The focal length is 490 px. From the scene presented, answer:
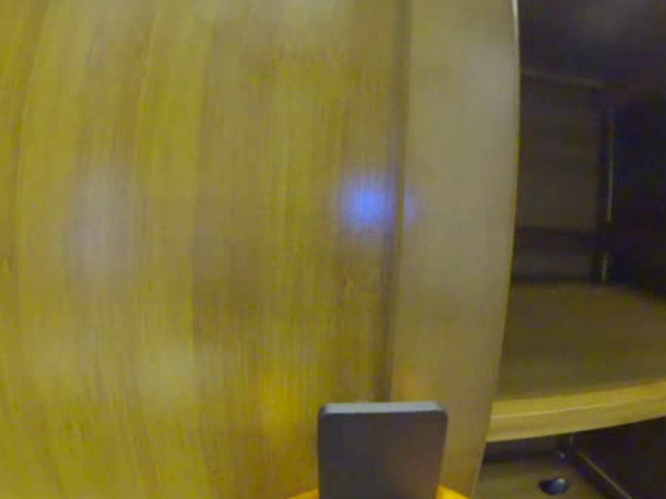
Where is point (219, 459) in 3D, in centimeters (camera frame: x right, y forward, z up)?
(-2.9, 10.5, -5.9)

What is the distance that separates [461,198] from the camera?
9.7 cm

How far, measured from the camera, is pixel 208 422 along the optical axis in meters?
0.103

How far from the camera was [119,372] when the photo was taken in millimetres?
101

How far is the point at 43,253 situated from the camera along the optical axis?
0.315 feet

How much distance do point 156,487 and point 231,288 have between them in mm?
68

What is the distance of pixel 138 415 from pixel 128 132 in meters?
0.074

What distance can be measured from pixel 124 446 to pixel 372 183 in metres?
0.095

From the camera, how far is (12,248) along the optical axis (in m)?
0.095

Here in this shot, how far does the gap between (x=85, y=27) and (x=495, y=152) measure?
100mm

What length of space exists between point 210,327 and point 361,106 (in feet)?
0.205

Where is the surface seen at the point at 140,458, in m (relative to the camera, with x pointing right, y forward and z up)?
(-0.050, 0.104, -0.060)

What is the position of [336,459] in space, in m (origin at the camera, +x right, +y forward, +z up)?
(0.000, 0.088, -0.049)

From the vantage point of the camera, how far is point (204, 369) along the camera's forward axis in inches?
3.99

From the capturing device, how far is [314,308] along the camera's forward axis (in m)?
0.100

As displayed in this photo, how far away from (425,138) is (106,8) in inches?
3.24

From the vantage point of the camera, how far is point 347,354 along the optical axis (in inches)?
4.01

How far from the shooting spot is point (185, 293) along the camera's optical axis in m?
0.099
